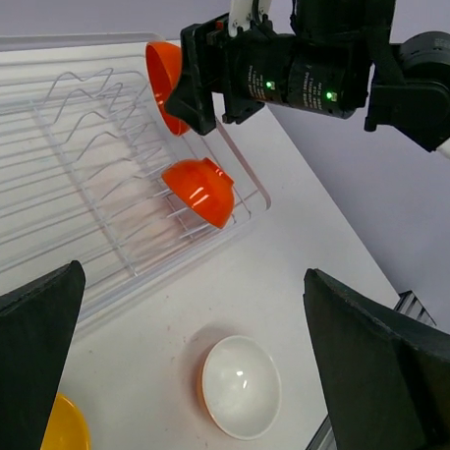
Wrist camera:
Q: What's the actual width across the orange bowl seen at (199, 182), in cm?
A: The width of the orange bowl seen at (199, 182) is 9.5 centimetres.
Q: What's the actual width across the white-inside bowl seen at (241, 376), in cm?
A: The width of the white-inside bowl seen at (241, 376) is 10.0 centimetres.
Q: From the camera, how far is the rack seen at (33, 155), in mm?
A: From the lens, the rack seen at (33, 155) is about 496 millimetres away.
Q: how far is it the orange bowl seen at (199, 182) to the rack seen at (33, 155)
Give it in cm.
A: The straight-line distance between the orange bowl seen at (199, 182) and the rack seen at (33, 155) is 21.8 centimetres.
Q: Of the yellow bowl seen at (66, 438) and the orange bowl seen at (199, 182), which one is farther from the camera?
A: From the camera's viewpoint, the farther of the orange bowl seen at (199, 182) and the yellow bowl seen at (66, 438) is the orange bowl.
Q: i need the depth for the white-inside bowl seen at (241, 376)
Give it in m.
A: Looking through the camera, the white-inside bowl seen at (241, 376) is about 0.509 metres away.
